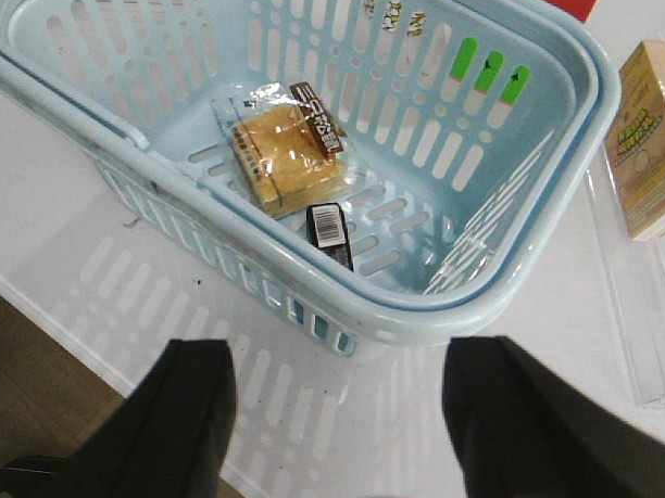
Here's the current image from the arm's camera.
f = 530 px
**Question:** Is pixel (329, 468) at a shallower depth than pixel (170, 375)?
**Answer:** no

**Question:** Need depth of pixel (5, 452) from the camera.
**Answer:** 1048 millimeters

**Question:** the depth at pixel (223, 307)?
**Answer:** 405 millimeters

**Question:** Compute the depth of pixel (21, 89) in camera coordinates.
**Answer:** 251 millimeters

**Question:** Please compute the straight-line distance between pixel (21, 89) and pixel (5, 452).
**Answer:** 1045 millimeters

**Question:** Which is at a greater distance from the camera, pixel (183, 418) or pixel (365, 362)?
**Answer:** pixel (365, 362)

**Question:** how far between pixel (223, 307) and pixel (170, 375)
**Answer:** 312 millimeters

